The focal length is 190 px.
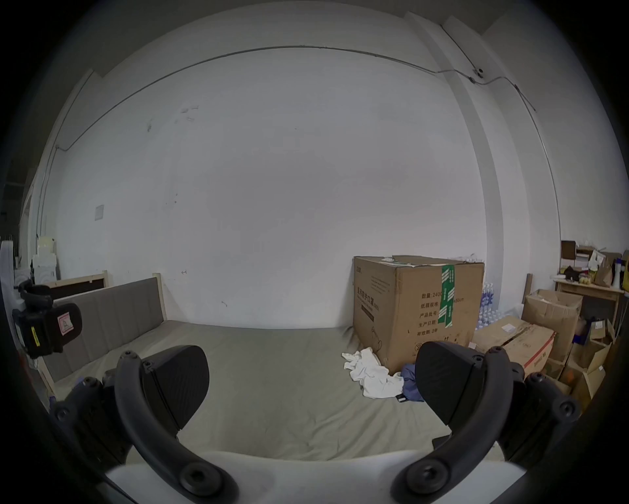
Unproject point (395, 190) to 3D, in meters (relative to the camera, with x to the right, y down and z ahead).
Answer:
(0.605, -0.465, 1.257)

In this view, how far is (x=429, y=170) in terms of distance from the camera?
126.0cm

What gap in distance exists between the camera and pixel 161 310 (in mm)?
1105

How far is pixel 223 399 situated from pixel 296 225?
1.052m

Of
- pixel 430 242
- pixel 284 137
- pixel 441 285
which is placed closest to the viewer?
pixel 441 285

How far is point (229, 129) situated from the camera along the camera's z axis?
1.165 metres

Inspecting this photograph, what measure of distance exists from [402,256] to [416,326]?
0.680 m

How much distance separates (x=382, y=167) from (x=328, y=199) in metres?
0.496

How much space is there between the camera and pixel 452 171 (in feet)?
4.149

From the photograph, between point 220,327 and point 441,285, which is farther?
point 220,327

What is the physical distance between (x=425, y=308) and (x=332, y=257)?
0.712m

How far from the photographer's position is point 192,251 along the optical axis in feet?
3.886

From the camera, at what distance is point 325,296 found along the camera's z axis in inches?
49.48

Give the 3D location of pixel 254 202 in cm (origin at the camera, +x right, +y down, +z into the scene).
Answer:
(-41.5, -34.4, 120.3)

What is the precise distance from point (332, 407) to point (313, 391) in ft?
0.376

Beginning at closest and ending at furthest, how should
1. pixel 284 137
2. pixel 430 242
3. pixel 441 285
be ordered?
pixel 441 285 → pixel 284 137 → pixel 430 242

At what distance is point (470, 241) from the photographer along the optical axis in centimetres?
128.8

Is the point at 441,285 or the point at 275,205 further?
the point at 275,205

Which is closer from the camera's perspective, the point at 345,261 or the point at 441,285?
the point at 441,285

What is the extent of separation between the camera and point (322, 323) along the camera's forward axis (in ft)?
4.138

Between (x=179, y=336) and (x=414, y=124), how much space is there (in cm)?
246.1

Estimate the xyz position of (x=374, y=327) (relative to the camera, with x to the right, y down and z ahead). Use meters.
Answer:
(0.296, 0.367, 0.840)

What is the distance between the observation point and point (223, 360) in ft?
2.521
